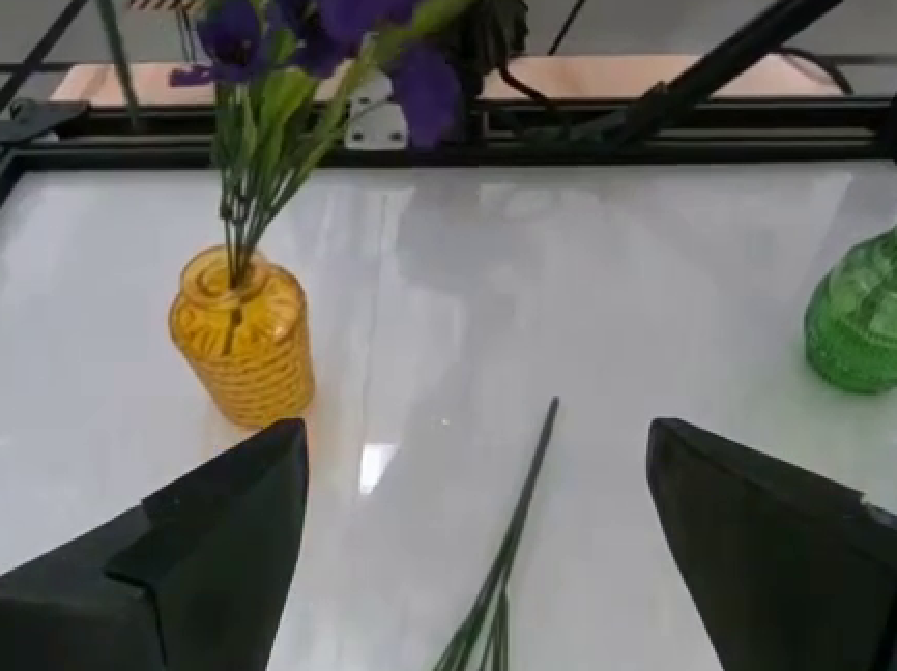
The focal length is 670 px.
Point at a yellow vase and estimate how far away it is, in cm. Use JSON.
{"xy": [239, 326], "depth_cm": 33.9}
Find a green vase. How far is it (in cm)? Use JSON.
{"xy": [893, 303], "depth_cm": 34.5}
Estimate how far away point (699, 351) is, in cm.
42.1
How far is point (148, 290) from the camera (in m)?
0.474
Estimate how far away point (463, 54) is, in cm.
48.3
